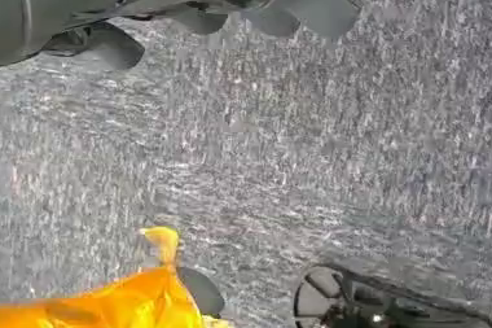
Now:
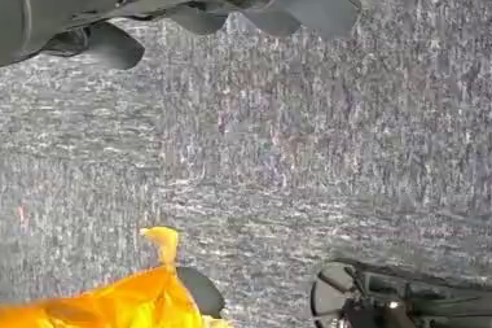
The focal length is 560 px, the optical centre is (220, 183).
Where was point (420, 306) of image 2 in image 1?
[401, 321]
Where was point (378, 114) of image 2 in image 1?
[387, 126]
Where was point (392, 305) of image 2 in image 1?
[376, 318]
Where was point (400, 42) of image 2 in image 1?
[420, 57]
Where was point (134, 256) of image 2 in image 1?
[123, 231]
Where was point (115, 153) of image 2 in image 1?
[117, 127]
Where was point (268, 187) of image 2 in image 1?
[267, 183]
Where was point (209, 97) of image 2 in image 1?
[219, 85]
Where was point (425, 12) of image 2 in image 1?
[450, 30]
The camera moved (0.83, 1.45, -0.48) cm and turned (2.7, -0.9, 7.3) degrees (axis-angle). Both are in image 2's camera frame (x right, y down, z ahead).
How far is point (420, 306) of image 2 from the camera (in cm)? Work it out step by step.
In image 1: (401, 321)
Lens distortion: small
Corrected for the turn = (401, 321) rotated by (-2.7, 0.9, -7.3) degrees = (431, 325)
Parallax in y = 325 − 306 = 19 px
Pixels from centre = 325 − 183 = 142 px
Depth = (focal length × move down − pixels from centre × move ahead) ÷ parallax = (560 × 1.45 − 142 × (-0.48)) ÷ 19 = (812 − (-68.16)) ÷ 19 = 880.16 ÷ 19 = 46.3 cm
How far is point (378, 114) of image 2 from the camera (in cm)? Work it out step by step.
In image 1: (387, 126)
Lens distortion: small
Corrected for the turn = (387, 126) rotated by (-2.7, 0.9, -7.3) degrees = (389, 131)
Parallax in y = 131 − 114 = 17 px
Pixels from centre = 131 − 183 = -52 px
Depth = (focal length × move down − pixels from centre × move ahead) ÷ parallax = (560 × 1.45 − (-52) × (-0.48)) ÷ 17 = (812 − 24.96) ÷ 17 = 787.04 ÷ 17 = 46.3 cm
